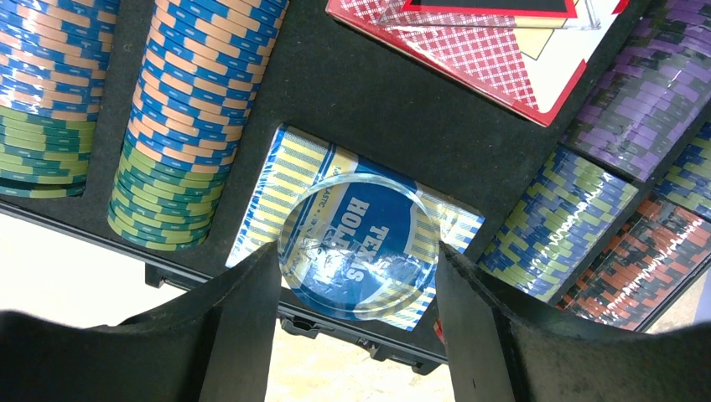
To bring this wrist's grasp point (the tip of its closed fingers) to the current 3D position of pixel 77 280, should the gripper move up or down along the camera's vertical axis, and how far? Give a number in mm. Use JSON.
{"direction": "down", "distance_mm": 23}

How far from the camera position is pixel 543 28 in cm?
11.8

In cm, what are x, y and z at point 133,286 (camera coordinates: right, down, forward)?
(-15.2, 5.3, 23.9)

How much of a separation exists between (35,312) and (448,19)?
12.34 inches

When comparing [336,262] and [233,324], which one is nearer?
[233,324]

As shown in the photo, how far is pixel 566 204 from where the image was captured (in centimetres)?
14.3

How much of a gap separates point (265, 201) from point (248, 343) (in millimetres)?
59

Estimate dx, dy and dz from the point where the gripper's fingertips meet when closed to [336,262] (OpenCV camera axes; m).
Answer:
(-0.009, -0.003, 0.001)

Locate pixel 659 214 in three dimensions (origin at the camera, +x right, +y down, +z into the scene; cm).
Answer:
(12.7, 0.4, 15.4)

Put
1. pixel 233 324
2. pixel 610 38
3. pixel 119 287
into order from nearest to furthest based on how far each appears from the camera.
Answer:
pixel 233 324, pixel 610 38, pixel 119 287

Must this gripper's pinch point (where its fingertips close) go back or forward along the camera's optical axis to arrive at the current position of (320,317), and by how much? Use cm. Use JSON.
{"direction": "forward", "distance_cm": 3.0}

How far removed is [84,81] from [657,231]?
232mm

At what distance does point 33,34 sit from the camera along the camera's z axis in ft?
0.365

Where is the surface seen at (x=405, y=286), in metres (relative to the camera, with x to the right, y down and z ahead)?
(0.018, 0.034, 0.155)

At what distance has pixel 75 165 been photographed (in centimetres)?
13.8

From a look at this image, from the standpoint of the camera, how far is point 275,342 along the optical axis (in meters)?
0.264

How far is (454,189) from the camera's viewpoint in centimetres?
15.3

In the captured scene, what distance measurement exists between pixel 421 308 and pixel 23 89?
169mm

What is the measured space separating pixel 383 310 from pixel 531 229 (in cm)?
7.1

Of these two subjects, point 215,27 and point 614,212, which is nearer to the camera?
point 215,27

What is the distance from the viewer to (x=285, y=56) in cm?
13.0

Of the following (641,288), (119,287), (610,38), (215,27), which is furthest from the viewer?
(119,287)

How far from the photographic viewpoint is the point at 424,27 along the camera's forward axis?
120 millimetres

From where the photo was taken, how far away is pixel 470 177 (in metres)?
0.151

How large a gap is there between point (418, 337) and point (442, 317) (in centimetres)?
5.8

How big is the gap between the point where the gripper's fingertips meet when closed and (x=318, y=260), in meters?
0.017
